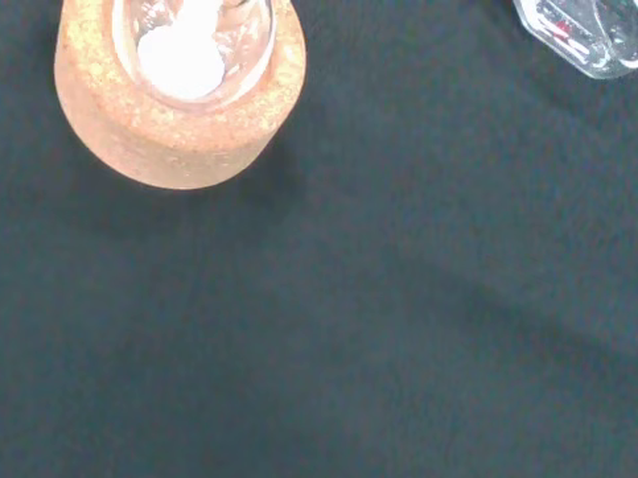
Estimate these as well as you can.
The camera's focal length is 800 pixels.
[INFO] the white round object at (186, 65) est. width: 2.4 cm
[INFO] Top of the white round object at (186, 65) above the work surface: 3.2 cm
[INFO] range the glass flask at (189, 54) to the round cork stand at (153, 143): 3.2 cm
